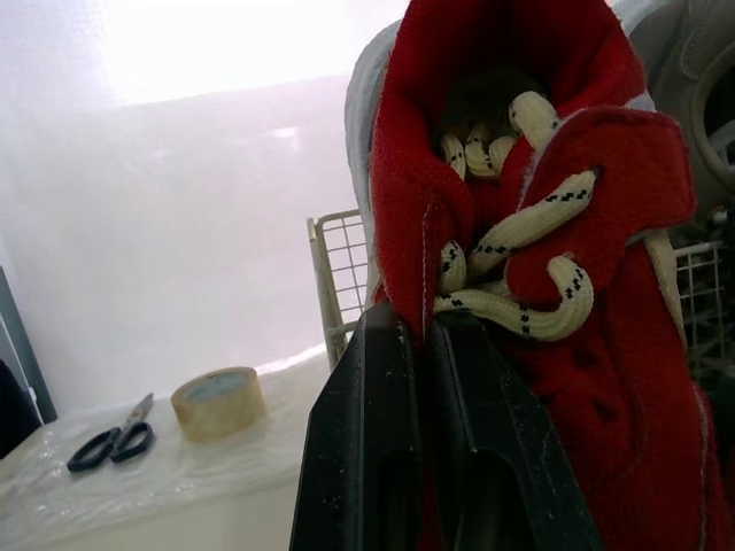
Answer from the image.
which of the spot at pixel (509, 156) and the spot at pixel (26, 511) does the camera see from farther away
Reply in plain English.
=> The spot at pixel (26, 511) lies farther out.
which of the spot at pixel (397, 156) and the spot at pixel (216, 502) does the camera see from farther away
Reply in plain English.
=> The spot at pixel (216, 502) lies farther out.
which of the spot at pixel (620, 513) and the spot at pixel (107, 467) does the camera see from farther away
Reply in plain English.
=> The spot at pixel (107, 467) lies farther out.
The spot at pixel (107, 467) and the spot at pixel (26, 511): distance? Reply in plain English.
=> Estimated: 7.4 cm.
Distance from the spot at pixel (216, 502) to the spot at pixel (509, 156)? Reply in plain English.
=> Best guess: 41.1 cm.
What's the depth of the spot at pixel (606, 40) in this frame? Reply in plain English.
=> Roughly 9.7 cm from the viewpoint.
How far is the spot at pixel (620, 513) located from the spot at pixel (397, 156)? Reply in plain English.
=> approx 7.8 cm
